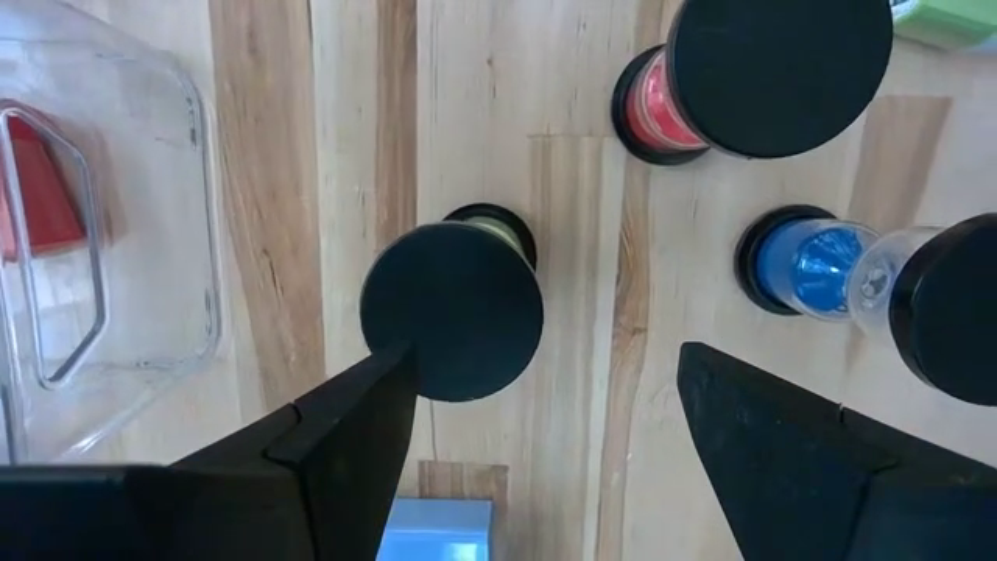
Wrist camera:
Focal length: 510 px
| depth reading for the black-capped hourglass (inches) | 4.9 |
| the black-capped hourglass side-to-side offset (inches; count right as positive) | -0.9 |
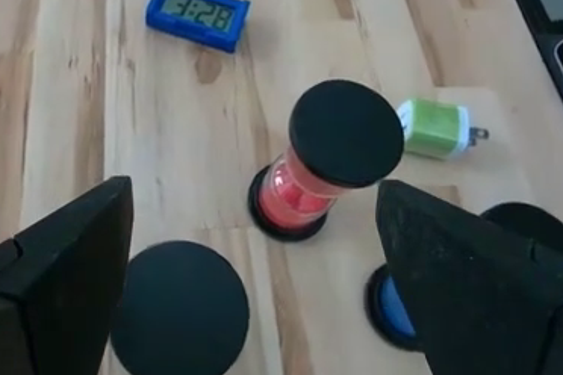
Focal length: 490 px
| depth reading for the black cap at (342, 138) (inches) | 7.6 |
| the black cap at (342, 138) side-to-side offset (inches; count right as positive) | 1.6 |
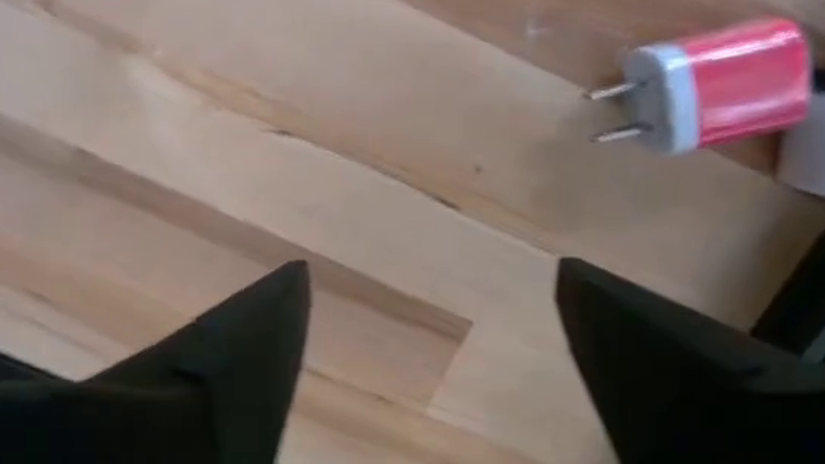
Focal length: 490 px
| depth reading for the red-pink adapter at (720, 85) (inches) | 4.8 |
| the red-pink adapter at (720, 85) side-to-side offset (inches; count right as positive) | 2.8 |
